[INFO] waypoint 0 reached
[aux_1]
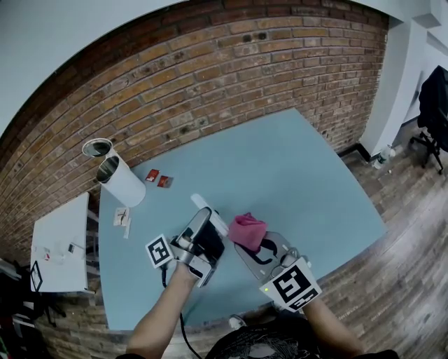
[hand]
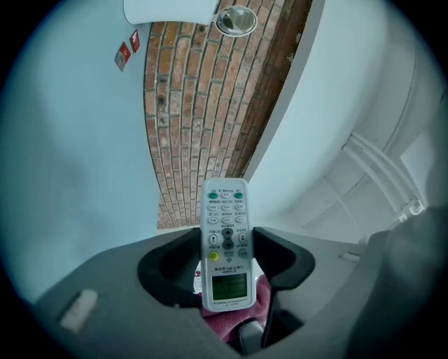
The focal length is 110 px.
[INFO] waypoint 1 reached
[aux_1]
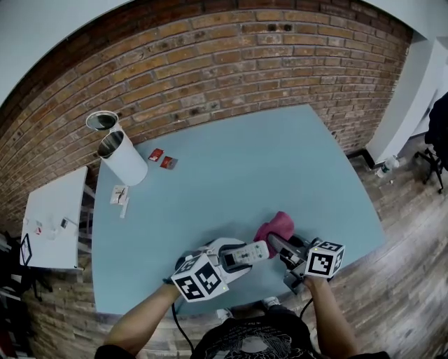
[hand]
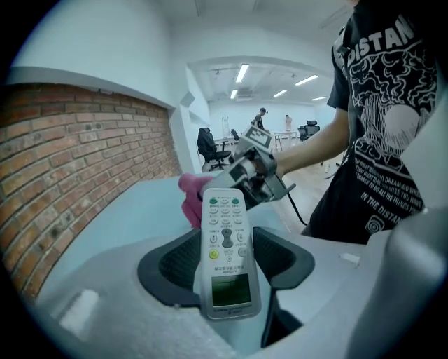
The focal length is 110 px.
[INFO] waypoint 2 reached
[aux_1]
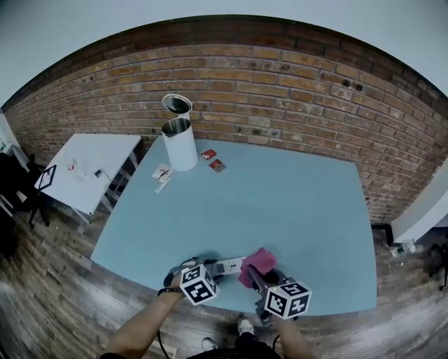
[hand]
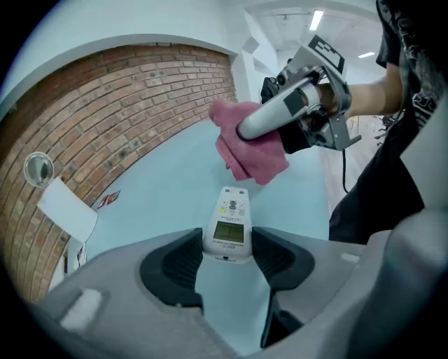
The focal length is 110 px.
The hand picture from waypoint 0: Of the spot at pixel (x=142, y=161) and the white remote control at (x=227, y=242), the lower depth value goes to the white remote control at (x=227, y=242).
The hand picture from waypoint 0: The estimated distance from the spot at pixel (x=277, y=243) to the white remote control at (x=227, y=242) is 0.041 m.
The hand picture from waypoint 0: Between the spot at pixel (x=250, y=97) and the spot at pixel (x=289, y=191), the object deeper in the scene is the spot at pixel (x=289, y=191).
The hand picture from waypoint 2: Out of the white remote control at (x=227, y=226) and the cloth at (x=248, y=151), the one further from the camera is the cloth.
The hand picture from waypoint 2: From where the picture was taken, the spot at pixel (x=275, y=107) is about 0.091 m away.
